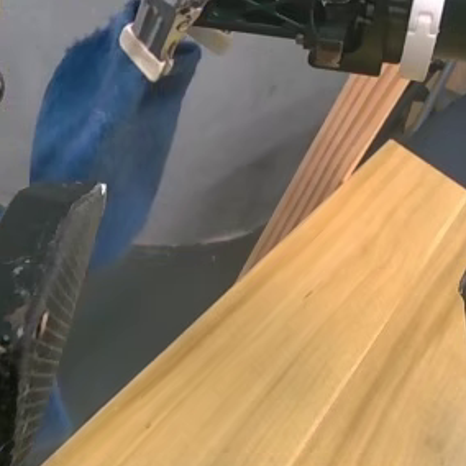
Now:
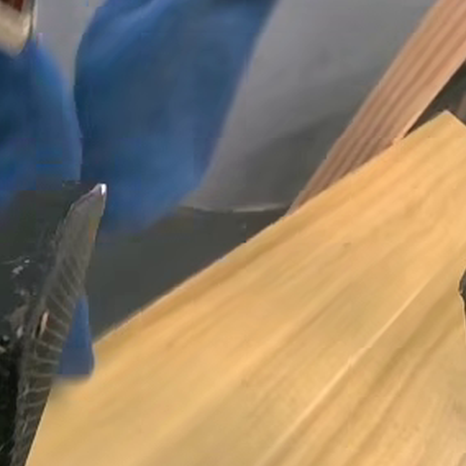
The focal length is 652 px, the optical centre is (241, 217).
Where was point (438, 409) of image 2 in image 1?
[411, 447]
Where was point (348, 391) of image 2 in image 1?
[324, 442]
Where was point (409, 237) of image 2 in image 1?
[366, 276]
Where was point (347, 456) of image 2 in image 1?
out of view
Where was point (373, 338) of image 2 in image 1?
[342, 385]
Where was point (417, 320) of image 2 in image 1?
[382, 360]
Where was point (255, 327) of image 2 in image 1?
[228, 390]
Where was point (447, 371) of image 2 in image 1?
[415, 408]
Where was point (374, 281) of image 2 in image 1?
[338, 326]
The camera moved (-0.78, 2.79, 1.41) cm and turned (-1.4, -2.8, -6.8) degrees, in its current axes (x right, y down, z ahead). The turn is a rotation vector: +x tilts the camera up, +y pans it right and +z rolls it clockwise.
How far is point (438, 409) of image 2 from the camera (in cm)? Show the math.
In image 1: (411, 447)
Lens distortion: small
With the camera's turn undone = (411, 447) rotated by (1.4, 2.8, 6.8) degrees = (416, 453)
Shift in y = 453 − 409 = 44 px
Pixels from centre = 453 − 217 = 236 px
Depth = (focal length × move down − pixels from centre × move ahead) ÷ shift = (652 × 2.79 − 236 × 1.41) ÷ 44 = (1819.08 − 332.76) ÷ 44 = 1486.32 ÷ 44 = 33.8 cm
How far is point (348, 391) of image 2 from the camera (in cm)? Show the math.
In image 1: (324, 442)
Lens distortion: small
With the camera's turn undone = (324, 442) rotated by (1.4, 2.8, 6.8) degrees = (329, 436)
Shift in y = 436 − 391 = 45 px
Pixels from centre = 436 − 217 = 219 px
Depth = (focal length × move down − pixels from centre × move ahead) ÷ shift = (652 × 2.79 − 219 × 1.41) ÷ 45 = (1819.08 − 308.79) ÷ 45 = 1510.29 ÷ 45 = 33.6 cm
